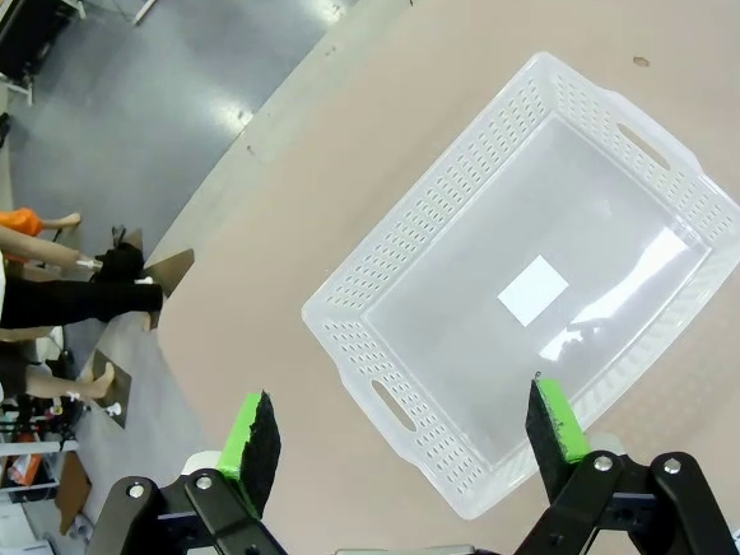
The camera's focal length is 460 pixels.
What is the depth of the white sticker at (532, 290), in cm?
37.8
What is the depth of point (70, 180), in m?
2.301
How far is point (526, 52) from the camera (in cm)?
39.8
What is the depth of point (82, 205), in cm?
218.0
